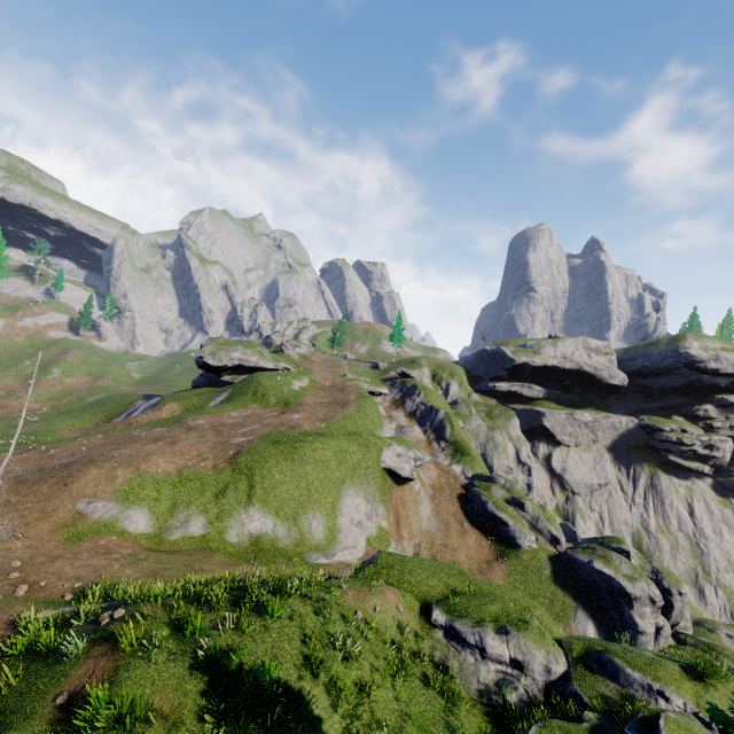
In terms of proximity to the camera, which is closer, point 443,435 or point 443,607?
point 443,607

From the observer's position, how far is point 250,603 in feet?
38.2

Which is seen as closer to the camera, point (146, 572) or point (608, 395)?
point (146, 572)

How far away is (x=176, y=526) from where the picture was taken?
21.1m

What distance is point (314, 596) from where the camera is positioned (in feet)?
42.9

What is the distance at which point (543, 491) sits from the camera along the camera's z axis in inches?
2194

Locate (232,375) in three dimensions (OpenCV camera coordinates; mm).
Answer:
(-19415, 1239, 52875)

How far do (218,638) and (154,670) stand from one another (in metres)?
1.59

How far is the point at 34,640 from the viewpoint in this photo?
11.0 metres

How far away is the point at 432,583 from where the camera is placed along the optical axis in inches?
682

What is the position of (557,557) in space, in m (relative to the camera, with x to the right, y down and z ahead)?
(14.44, 14.44, 27.75)

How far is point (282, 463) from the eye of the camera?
26.1m

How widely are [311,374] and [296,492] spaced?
28362 mm

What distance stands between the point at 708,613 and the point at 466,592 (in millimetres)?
55051

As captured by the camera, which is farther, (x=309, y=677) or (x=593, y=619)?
(x=593, y=619)

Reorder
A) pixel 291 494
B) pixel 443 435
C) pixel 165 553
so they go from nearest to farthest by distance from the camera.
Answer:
pixel 165 553 < pixel 291 494 < pixel 443 435

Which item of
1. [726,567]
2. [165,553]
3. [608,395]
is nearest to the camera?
[165,553]

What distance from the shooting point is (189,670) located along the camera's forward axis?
923cm

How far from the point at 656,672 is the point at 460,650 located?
6732 mm

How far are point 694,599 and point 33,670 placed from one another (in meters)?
69.2

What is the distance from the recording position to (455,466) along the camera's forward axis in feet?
124

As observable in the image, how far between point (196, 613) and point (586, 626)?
2552cm

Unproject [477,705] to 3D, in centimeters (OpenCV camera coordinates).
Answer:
(401, 1228, 1330)
